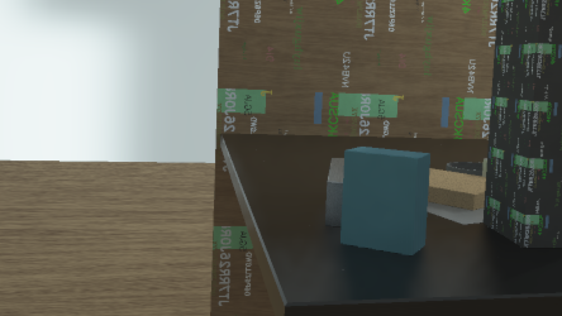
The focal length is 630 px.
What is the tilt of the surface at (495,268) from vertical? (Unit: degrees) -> 90 deg
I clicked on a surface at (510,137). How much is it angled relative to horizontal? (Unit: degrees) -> 90 deg
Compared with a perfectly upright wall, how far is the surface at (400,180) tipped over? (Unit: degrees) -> 0 deg
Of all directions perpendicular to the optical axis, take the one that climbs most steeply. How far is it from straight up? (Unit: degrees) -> 8 deg
